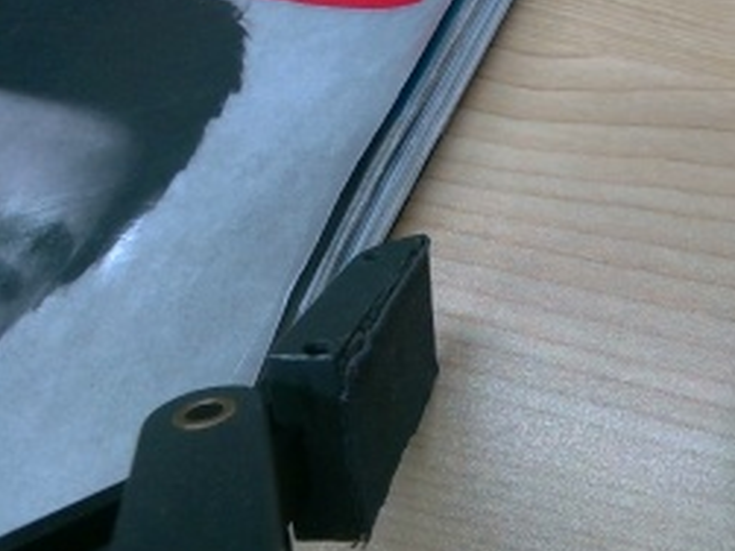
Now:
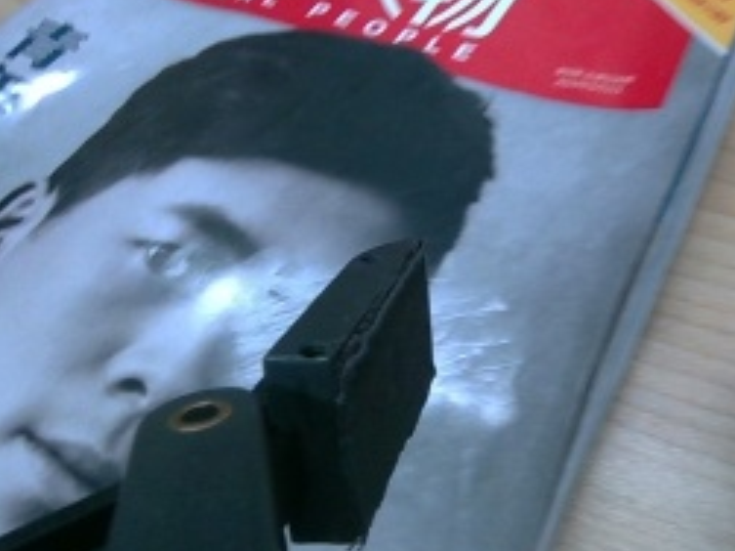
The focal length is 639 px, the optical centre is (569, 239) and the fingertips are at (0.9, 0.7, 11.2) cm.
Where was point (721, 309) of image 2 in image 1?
[486, 213]
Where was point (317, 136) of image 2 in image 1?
[36, 56]
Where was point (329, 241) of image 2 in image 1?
[39, 171]
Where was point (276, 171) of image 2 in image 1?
out of view
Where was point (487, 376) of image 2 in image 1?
[208, 301]
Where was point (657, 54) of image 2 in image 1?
out of view
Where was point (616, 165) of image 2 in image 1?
[369, 65]
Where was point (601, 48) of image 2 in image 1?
out of view
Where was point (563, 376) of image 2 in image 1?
[281, 291]
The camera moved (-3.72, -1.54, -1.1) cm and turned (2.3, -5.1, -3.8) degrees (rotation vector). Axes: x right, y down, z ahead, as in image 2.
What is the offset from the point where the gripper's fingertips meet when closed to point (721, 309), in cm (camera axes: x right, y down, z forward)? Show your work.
Match in image 1: (486, 213)
Lens distortion: small
Without the rotation = (486, 213) rotated by (-2.3, 5.1, 3.8) degrees = (544, 235)
Parallax in x = 544 − 721 = -177 px
Pixels from centre = 544 − 569 = -25 px
Depth = (focal length × move right − pixels from centre × move ahead) ÷ parallax = (639 × (-3.72) − (-25) × (-1.1)) ÷ (-177) = (-2377.08 − 27.5) ÷ (-177) = -2404.58 ÷ (-177) = 13.6 cm
Right of the camera = (x − centre x) × depth ÷ focal length = (721 − 569) × 13.6 ÷ 639 = 3.2 cm
Down from the camera = (y − centre y) × depth ÷ focal length = (309 − 239) × 13.6 ÷ 639 = 1.5 cm
Offset = (right, down, depth) − fingertips = (3.2, 1.5, 13.6) − (0.9, 0.7, 11.2) = (2.3, 0.8, 2.4) cm
Between the fingers? no
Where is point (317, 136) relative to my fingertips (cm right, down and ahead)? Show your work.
Match in image 1: (36, 56)
Lens distortion: small
Without the rotation = (36, 56) rotated by (-2.3, 5.1, 3.8) degrees = (142, 64)
Parallax in x = 142 − 317 = -175 px
Pixels from centre = 142 − 569 = -427 px
Depth = (focal length × move right − pixels from centre × move ahead) ÷ parallax = (639 × (-3.72) − (-427) × (-1.1)) ÷ (-175) = (-2377.08 − 469.7) ÷ (-175) = -2846.78 ÷ (-175) = 16.3 cm
Right of the camera = (x − centre x) × depth ÷ focal length = (317 − 569) × 16.3 ÷ 639 = -6.4 cm
Down from the camera = (y − centre y) × depth ÷ focal length = (136 − 239) × 16.3 ÷ 639 = -2.6 cm
Offset = (right, down, depth) − fingertips = (-6.4, -2.6, 16.3) − (0.9, 0.7, 11.2) = (-7.3, -3.3, 5.1) cm
Between the fingers? no
